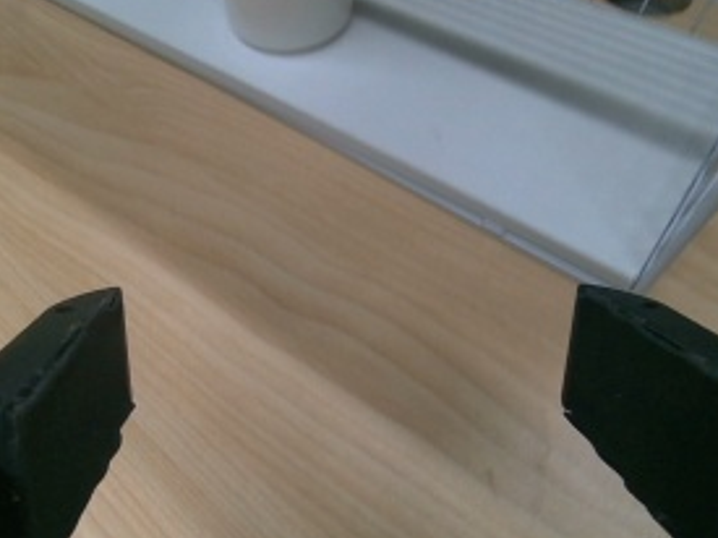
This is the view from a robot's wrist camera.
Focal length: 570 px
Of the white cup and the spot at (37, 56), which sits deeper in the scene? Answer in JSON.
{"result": "spot at (37, 56)"}
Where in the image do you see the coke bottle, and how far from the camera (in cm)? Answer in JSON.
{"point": null, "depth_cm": null}
